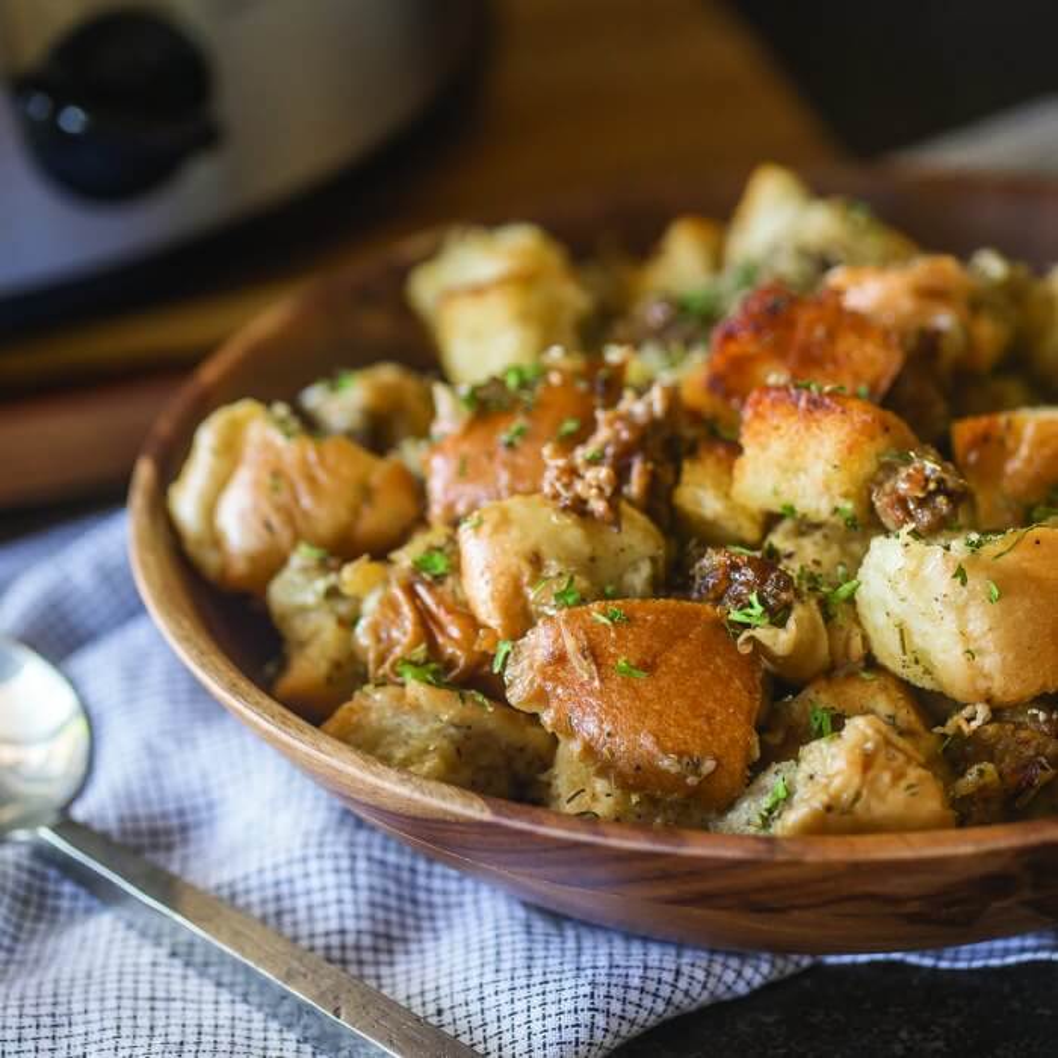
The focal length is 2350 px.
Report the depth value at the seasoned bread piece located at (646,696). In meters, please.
0.369

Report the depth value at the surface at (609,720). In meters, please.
0.368

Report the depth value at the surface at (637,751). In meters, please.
0.367

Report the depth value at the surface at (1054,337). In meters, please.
0.462

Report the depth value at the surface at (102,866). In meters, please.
0.429

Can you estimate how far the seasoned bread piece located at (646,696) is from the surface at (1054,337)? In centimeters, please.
14.1

